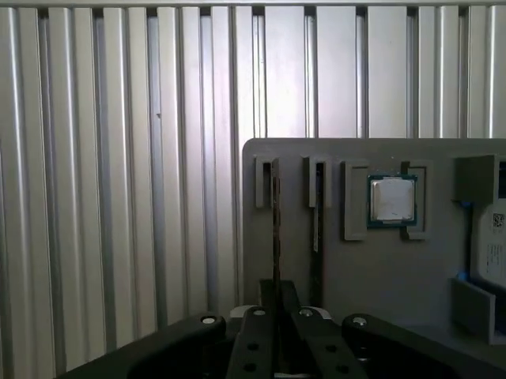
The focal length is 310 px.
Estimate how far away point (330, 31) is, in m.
0.23
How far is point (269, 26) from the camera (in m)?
0.23
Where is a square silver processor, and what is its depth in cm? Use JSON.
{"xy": [392, 193], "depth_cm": 22.0}
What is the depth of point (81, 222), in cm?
23.5
